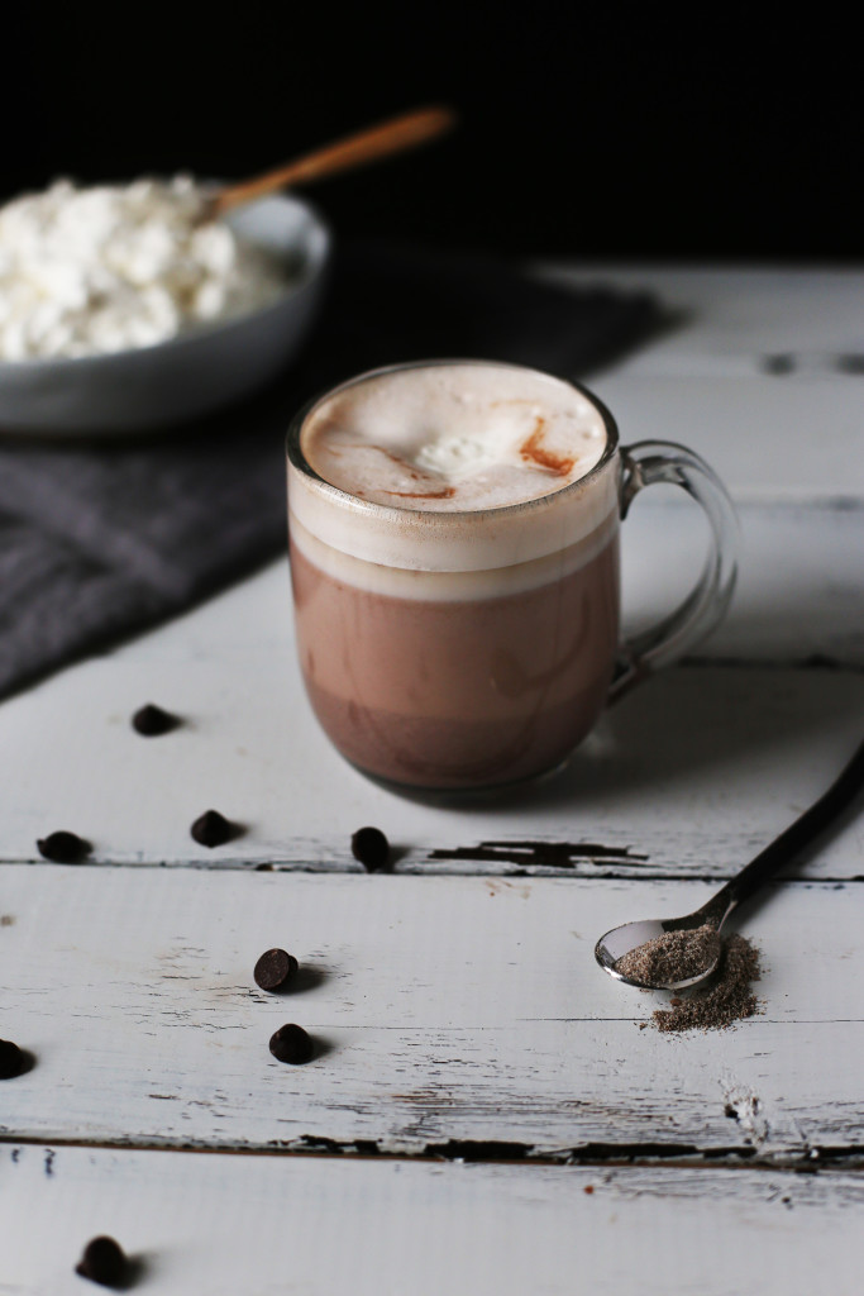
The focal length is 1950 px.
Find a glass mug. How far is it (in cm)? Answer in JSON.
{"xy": [482, 613], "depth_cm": 46.3}
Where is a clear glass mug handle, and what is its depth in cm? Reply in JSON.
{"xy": [712, 571], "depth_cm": 51.1}
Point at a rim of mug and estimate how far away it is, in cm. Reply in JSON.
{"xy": [440, 511], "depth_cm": 45.5}
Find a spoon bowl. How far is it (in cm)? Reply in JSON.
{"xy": [647, 935], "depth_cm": 46.4}
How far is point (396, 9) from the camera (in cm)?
87.6
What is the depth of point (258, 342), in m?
0.672
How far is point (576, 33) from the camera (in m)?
0.881
